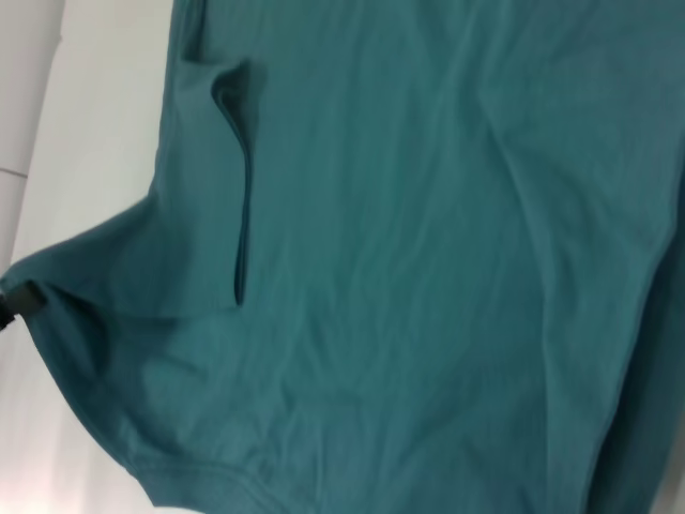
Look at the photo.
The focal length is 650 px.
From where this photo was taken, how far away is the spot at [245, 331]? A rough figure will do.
39 cm.

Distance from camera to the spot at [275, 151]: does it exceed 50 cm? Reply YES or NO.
NO.

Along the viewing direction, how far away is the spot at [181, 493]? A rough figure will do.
40 cm.

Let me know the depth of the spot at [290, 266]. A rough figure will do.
37 cm.

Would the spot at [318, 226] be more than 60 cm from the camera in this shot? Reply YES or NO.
NO.

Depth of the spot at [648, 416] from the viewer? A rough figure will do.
22 cm.

